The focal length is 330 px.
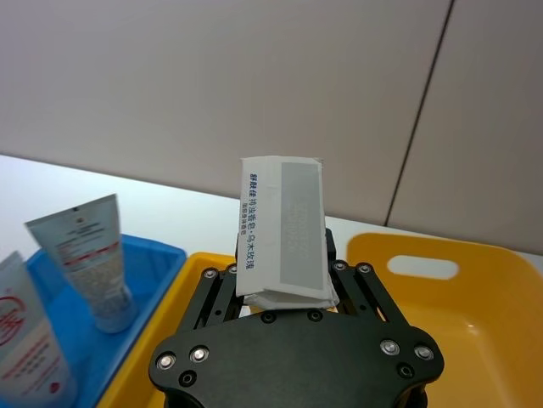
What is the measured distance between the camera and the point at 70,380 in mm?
320

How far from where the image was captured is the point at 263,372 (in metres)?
0.102

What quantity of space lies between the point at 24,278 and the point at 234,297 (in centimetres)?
21.6

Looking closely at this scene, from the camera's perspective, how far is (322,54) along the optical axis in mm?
418

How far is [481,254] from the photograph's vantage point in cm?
36.4

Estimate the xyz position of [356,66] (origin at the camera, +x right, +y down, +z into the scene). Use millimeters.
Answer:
(105, -170, 414)

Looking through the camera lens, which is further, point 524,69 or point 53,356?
point 524,69

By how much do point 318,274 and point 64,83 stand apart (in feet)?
1.958

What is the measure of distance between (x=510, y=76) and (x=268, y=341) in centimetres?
41.7

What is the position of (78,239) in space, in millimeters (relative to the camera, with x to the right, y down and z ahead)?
(-167, 31, 284)

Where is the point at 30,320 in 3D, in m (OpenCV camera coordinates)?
(-0.196, 0.095, 0.267)

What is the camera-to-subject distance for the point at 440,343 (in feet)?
1.294

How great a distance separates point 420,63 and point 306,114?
155 mm

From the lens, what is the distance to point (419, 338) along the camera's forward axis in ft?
0.370

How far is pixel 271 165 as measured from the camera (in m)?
0.143

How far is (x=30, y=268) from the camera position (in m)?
0.387

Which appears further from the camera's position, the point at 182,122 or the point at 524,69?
the point at 182,122

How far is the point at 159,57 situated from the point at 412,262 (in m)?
0.480

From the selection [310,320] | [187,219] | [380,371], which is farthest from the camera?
[187,219]

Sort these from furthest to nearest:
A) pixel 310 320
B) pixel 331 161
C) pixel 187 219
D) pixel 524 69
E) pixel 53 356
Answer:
pixel 187 219 → pixel 331 161 → pixel 524 69 → pixel 53 356 → pixel 310 320

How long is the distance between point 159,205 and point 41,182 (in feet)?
0.767

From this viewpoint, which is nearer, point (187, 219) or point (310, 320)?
point (310, 320)

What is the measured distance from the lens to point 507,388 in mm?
353
